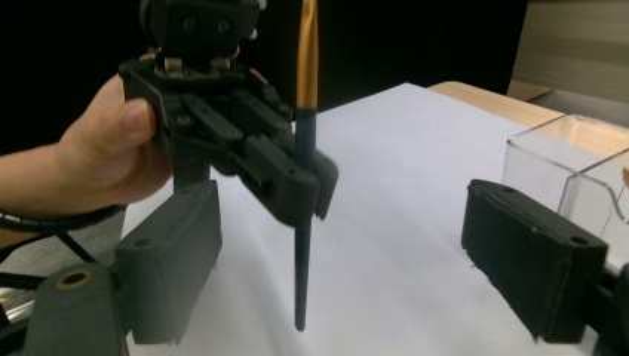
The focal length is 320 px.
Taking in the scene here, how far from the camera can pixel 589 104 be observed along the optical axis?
60.09 inches

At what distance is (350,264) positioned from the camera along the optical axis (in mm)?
273

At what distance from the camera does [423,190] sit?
337 mm

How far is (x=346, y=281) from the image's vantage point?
10.23 inches

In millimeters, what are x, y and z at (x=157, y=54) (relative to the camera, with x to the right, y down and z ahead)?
(-83, -66, 171)

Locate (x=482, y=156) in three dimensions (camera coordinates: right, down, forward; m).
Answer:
(0.193, -0.024, 0.366)

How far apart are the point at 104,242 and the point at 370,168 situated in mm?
1470

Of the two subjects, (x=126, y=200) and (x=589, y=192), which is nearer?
(x=589, y=192)

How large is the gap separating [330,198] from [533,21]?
1.663 m

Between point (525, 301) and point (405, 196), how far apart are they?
26.4 centimetres

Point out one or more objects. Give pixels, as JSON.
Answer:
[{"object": "brush", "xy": [303, 266]}]

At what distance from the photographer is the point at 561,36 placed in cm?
127.8

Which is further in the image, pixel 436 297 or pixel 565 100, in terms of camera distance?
pixel 565 100

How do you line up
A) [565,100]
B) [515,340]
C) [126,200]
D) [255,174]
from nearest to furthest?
[255,174], [515,340], [126,200], [565,100]

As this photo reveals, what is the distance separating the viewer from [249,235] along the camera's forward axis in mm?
327

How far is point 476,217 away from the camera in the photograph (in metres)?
0.090

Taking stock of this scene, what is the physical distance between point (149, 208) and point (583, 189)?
1.383ft

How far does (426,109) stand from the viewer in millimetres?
493
